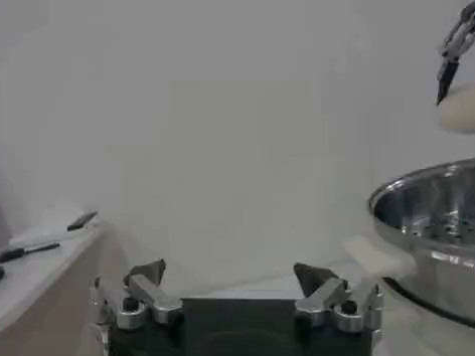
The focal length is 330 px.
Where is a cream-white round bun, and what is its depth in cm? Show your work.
Pixel: (472, 110)
Endpoints: (472, 83), (472, 133)
Span in the image = 133 - 83 = 50 px
True span: about 6.3 cm
Depth = focal length * true span / span in the image = 330 * 6.3 / 50 = 41.6 cm
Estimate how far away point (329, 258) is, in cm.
71.3
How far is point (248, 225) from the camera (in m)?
0.713
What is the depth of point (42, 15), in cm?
64.2
